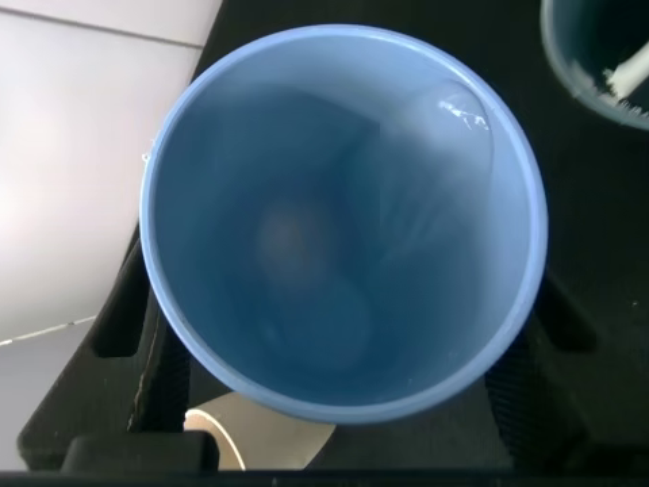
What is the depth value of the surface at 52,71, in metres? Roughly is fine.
I'd estimate 0.34 metres.
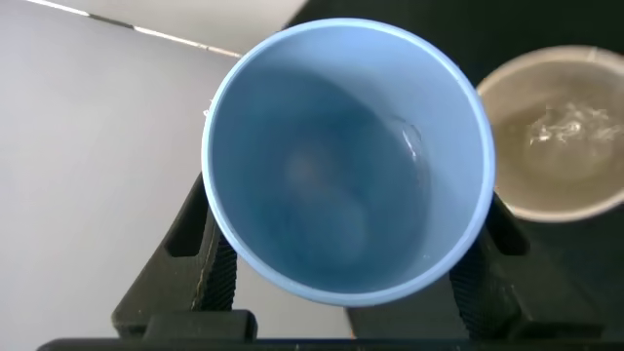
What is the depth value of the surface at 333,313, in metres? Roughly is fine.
I'd estimate 0.40 metres.
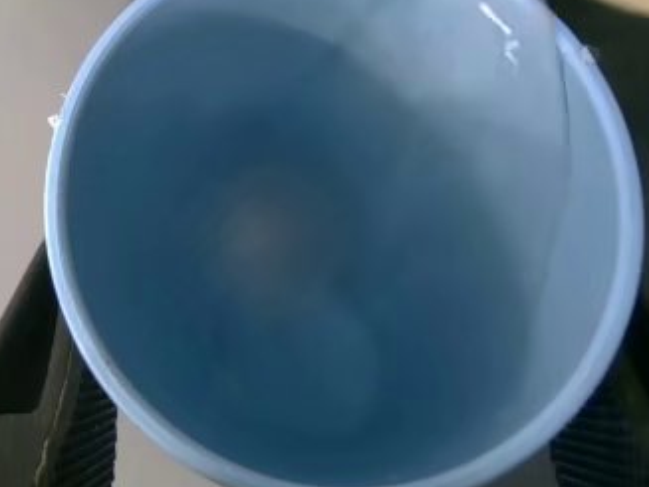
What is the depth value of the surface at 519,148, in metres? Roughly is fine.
I'd estimate 0.10 metres.
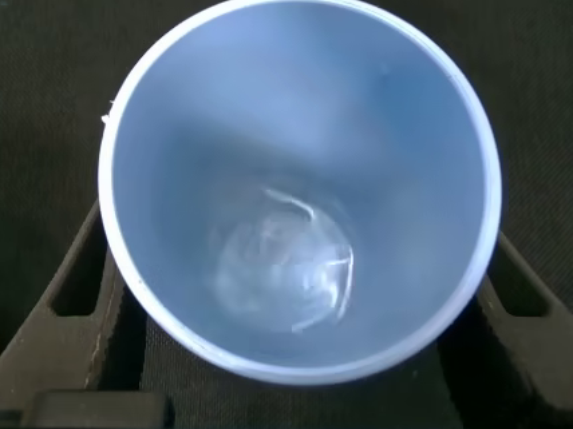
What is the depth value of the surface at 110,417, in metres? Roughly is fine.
I'd estimate 0.06 metres.
